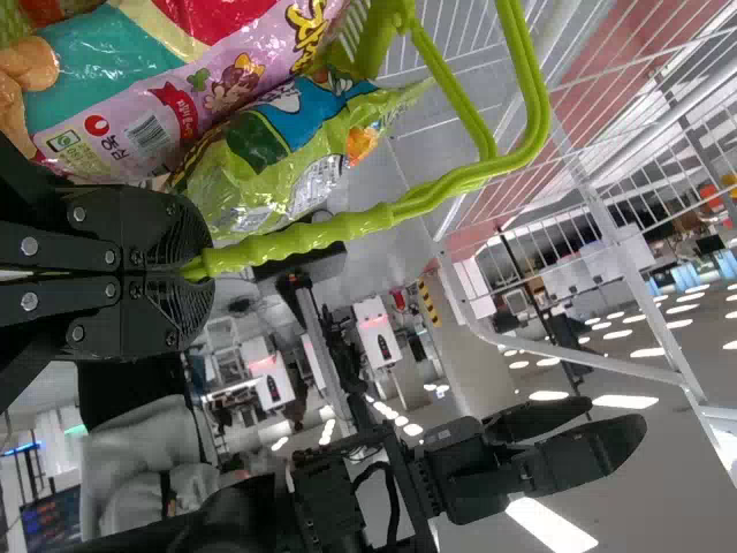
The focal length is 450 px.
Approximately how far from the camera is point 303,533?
1.099ft

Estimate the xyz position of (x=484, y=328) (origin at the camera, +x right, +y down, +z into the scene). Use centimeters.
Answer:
(15.9, 7.8, 61.9)

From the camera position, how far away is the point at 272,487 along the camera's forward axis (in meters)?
0.355

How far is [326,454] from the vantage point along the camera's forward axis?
35.5 cm

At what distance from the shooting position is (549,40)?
0.871 ft

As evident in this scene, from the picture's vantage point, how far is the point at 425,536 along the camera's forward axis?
1.079ft

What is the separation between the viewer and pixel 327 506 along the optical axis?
1.124 ft

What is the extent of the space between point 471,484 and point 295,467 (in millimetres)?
135

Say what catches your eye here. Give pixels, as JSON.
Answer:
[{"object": "pink bag", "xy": [189, 99]}]

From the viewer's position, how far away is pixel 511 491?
11.78 inches

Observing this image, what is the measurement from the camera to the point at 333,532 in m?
0.338

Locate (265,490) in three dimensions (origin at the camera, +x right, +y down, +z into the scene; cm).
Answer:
(-8.1, 17.4, 35.8)
